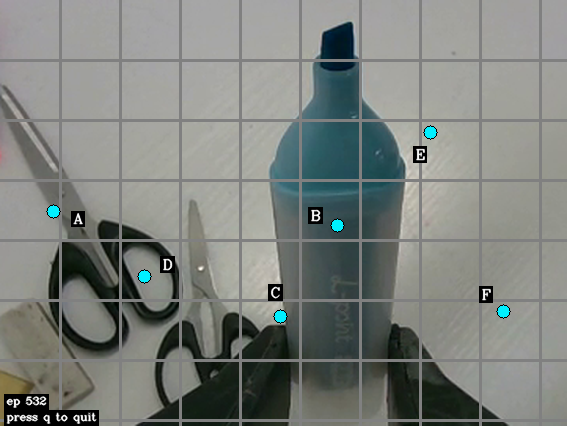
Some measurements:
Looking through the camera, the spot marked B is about 105 mm away.
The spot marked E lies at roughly 366 mm from the camera.
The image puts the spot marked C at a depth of 327 mm.
